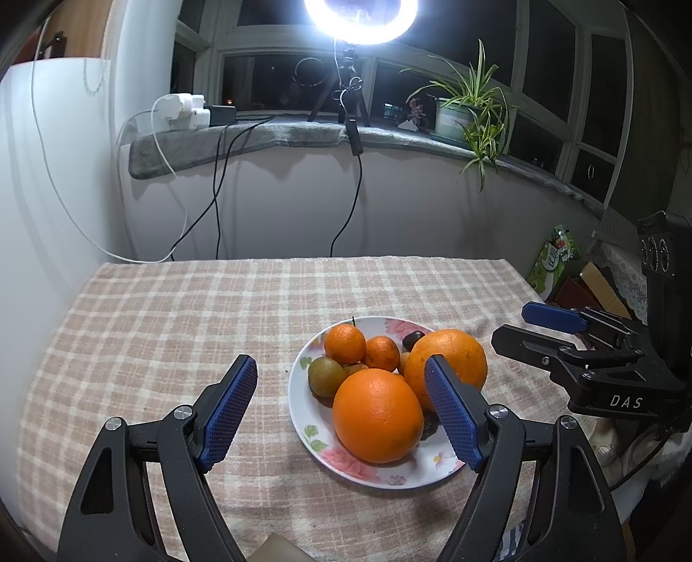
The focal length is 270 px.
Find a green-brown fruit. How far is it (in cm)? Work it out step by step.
Position in the image: (327, 376)
Endpoints: (313, 394), (335, 360)
Apparent size = sqrt((335 - 313)^2 + (394 - 360)^2) = 40 px
Real size: about 3.3 cm
Distance = focal length * real size / apparent size = 270 * 3.3 / 40 = 22.3 cm
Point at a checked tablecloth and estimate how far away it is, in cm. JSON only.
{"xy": [173, 329], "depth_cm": 26.9}
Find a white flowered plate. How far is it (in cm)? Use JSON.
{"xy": [302, 411], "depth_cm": 19.2}
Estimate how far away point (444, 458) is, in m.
0.164
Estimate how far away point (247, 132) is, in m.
0.395
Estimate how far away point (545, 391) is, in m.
0.241
